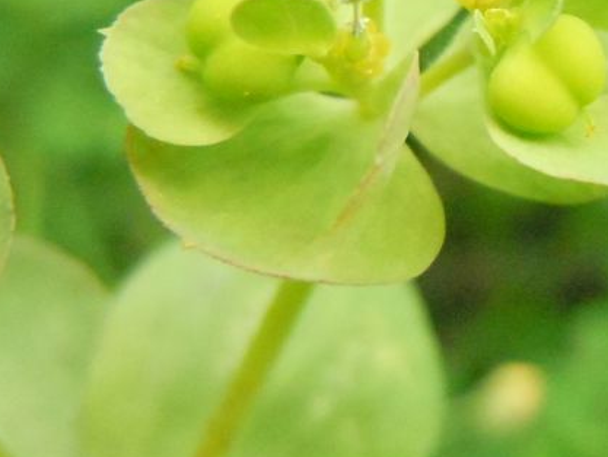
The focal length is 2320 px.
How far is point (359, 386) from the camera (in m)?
0.08
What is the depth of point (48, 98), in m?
0.10
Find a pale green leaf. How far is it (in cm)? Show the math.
Pixel: (295, 412)
Edges: (82, 406), (438, 367)
Size in the image = sqrt((438 - 82)^2 + (406 - 367)^2) = 358 px
Actual size: about 1.2 cm
Depth = focal length * actual size / size in the image = 2320 * 1.2 / 358 = 7.8 cm
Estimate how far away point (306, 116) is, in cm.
6.0
